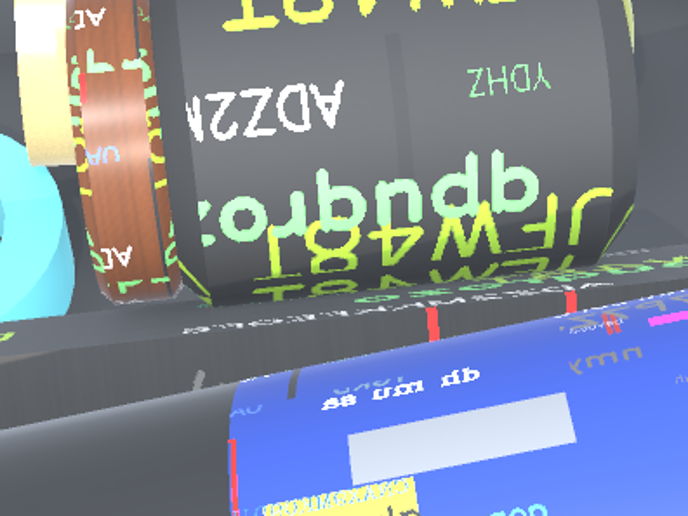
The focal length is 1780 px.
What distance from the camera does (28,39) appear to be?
1.637 ft

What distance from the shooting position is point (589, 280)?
31.1 centimetres

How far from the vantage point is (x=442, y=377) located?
22.4cm

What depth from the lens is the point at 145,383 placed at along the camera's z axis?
293 millimetres

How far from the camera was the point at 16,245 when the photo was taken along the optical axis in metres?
0.522

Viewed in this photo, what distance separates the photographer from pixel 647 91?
598mm

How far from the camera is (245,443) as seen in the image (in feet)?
0.723

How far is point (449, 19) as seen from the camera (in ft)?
1.006
